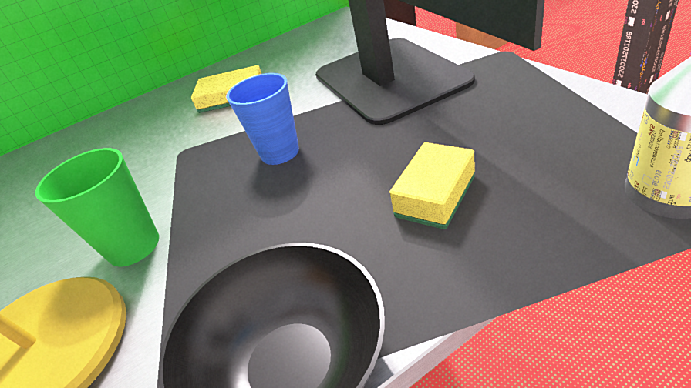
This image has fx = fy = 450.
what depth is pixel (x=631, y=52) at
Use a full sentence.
From where the picture was taken, pixel (x=631, y=52) is about 68 inches away.
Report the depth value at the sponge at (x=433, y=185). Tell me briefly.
The scene depth at the sponge at (x=433, y=185) is 17 inches.
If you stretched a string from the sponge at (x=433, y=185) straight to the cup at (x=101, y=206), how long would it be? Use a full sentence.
Taking depth into account, the sponge at (x=433, y=185) and the cup at (x=101, y=206) are 12 inches apart.
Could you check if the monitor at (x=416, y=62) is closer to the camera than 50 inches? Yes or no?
yes
